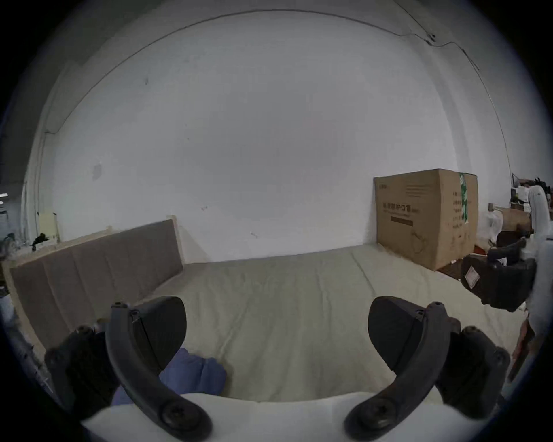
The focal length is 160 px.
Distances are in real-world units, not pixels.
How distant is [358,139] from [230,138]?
0.928 metres

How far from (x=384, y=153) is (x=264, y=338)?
140.2cm

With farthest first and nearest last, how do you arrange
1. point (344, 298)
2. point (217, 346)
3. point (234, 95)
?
point (234, 95)
point (344, 298)
point (217, 346)

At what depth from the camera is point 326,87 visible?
95.1 cm

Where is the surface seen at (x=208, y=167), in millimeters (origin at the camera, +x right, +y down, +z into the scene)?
(-479, -381, 1042)

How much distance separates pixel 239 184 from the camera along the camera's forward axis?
106.5 centimetres

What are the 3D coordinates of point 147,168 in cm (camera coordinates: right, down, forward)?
(-106.0, -43.4, 102.1)

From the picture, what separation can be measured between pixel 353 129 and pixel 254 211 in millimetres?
956

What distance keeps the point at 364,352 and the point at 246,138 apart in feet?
4.067

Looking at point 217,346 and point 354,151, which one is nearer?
point 217,346

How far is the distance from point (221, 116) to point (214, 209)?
0.691 meters

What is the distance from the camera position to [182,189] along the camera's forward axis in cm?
105.8

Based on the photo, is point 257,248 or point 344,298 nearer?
point 344,298

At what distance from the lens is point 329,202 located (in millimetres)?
1094

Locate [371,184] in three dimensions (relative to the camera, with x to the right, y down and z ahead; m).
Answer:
(0.712, -0.281, 1.079)

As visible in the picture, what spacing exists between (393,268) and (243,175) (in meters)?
1.054

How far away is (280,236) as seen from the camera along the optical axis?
1120 mm

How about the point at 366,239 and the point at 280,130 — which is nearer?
the point at 280,130

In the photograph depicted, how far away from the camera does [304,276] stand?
0.770 m

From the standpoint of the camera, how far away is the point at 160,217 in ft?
3.550

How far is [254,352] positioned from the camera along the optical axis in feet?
1.138

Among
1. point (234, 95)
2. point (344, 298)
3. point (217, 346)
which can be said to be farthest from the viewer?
point (234, 95)

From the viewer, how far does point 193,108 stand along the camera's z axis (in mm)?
964
